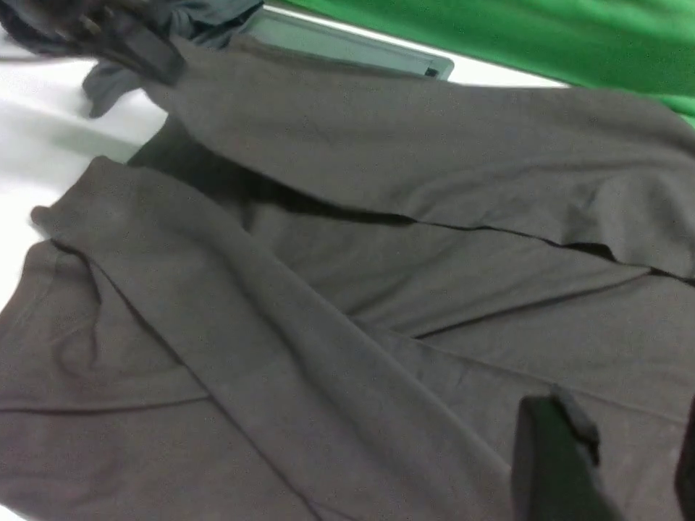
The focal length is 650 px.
(1) What's the additional depth of the point at (649, 74) compared with the point at (23, 315)?
[a] 15.5 centimetres
[b] 30.4 centimetres
[c] 4.1 centimetres
[d] 7.9 centimetres
Solution: [d] 7.9 centimetres
(2) Using depth, how far is the point at (670, 340) from the point at (554, 469)?
[a] 12.0 centimetres
[b] 39.2 centimetres
[c] 21.7 centimetres
Solution: [b] 39.2 centimetres
(3) Could you estimate how far the point at (221, 126) is from the camera?
[a] 128.9 centimetres
[b] 82.4 centimetres
[c] 52.7 centimetres
Solution: [c] 52.7 centimetres
(4) Farther one, the point at (554, 469) or the point at (271, 469)?
[a] the point at (271, 469)
[b] the point at (554, 469)
Solution: [a] the point at (271, 469)
(5) I'd like the distance from the camera to the point at (670, 340).
[a] 30.3 centimetres
[b] 43.6 centimetres
[c] 90.7 centimetres
[d] 62.9 centimetres
Solution: [b] 43.6 centimetres
(6) What distance is the point at (87, 152) from the camera at?
[a] 52.3 centimetres
[b] 207.9 centimetres
[c] 26.3 centimetres
[d] 104.3 centimetres
Solution: [a] 52.3 centimetres
(7) In three-dimensional space, how far apart are the point at (649, 74) and the point at (87, 152)?
[a] 131.1 centimetres
[b] 45.0 centimetres
[c] 76.8 centimetres
[d] 223.5 centimetres
Solution: [b] 45.0 centimetres
